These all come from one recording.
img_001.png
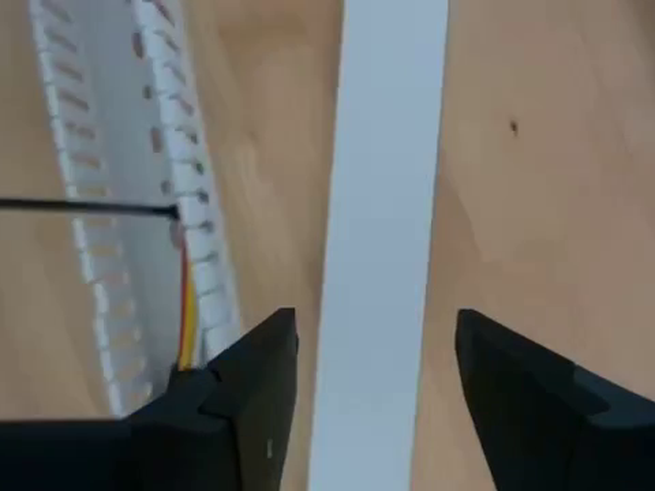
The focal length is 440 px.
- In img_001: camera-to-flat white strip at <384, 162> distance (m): 0.23
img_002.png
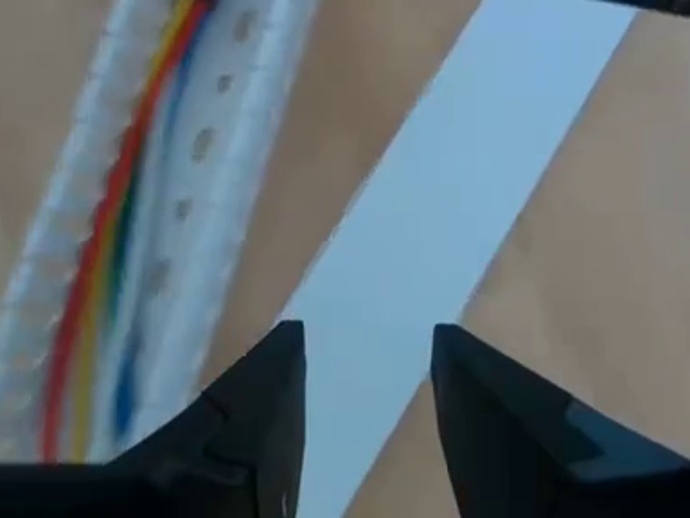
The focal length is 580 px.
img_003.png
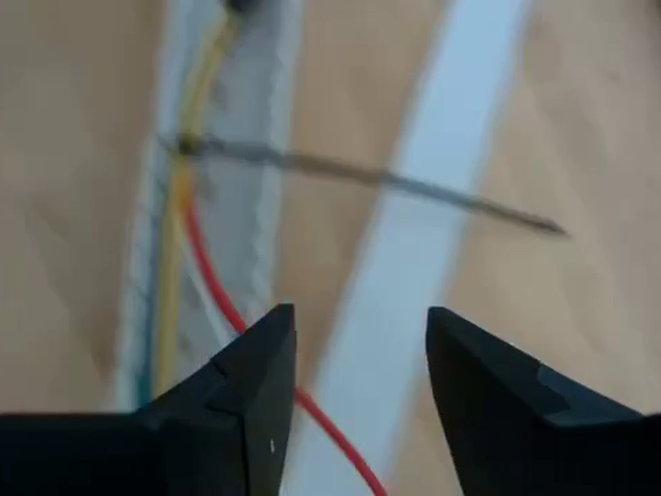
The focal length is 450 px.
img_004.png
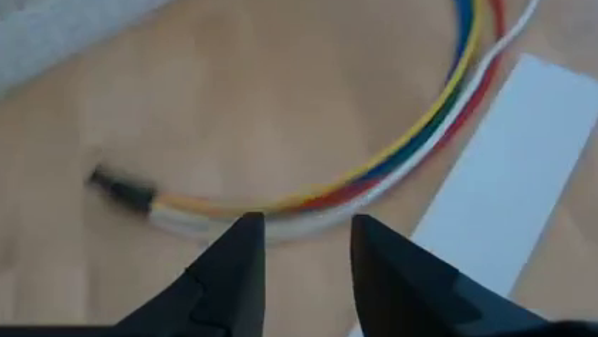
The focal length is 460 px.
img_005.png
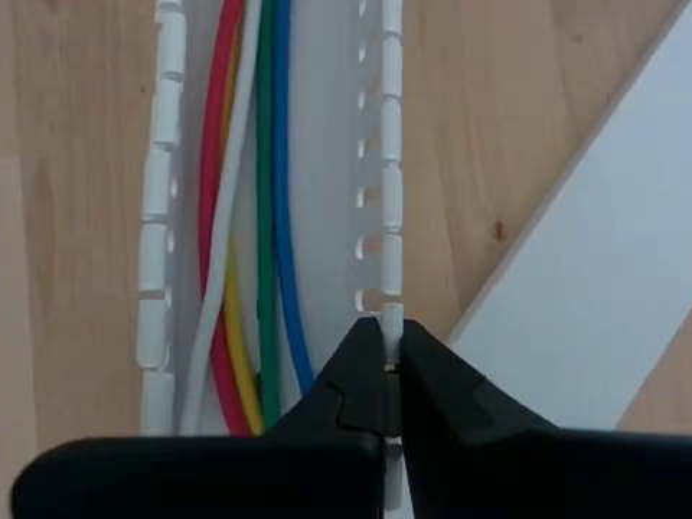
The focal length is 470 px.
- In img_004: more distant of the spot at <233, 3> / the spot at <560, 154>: spot at <233, 3>
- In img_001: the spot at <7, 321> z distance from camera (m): 0.24
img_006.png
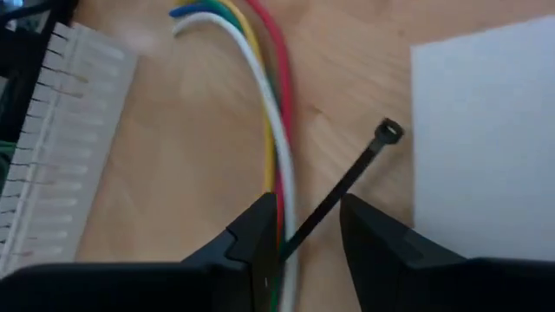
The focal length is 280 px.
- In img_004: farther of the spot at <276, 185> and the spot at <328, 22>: spot at <328, 22>
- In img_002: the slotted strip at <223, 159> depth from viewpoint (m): 0.22
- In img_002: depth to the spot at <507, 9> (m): 0.23
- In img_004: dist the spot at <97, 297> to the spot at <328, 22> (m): 0.23
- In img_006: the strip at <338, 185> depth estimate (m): 0.11
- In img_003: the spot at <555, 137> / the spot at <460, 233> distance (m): 0.11
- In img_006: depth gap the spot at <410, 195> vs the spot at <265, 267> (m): 0.03
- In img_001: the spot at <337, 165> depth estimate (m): 0.23
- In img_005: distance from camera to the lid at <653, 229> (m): 0.15
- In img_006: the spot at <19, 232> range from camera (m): 0.21
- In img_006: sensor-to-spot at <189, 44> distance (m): 0.20
